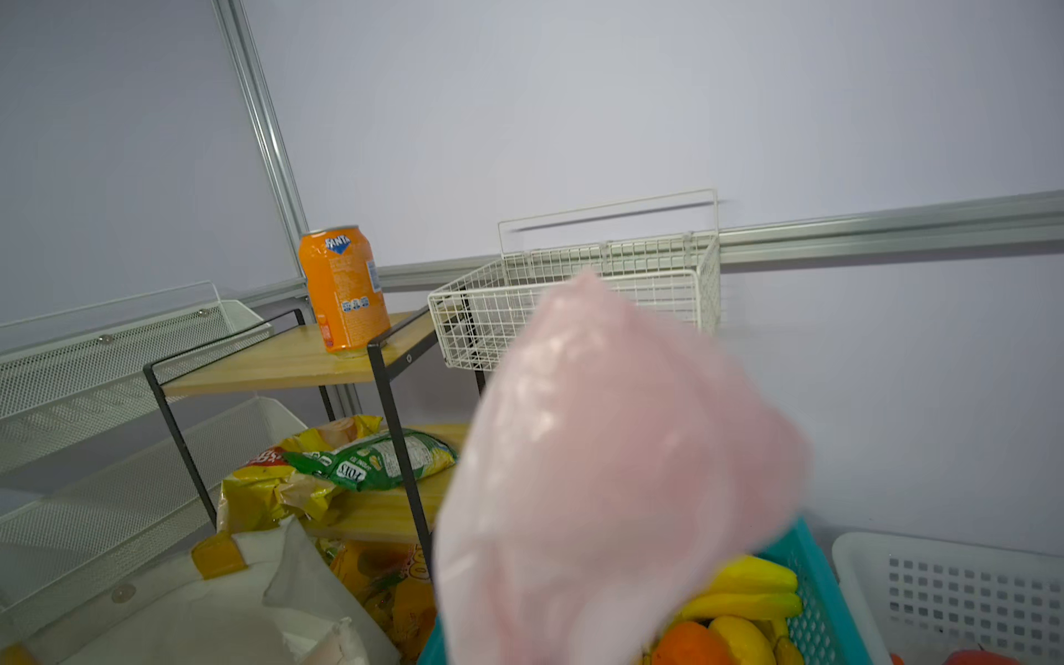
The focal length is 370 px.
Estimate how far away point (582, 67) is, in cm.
40.6
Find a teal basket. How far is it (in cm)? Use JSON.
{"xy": [825, 635], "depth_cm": 30.9}
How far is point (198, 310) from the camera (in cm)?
60.5
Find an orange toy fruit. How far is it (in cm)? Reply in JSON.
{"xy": [689, 645], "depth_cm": 33.3}
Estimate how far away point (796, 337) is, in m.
0.393
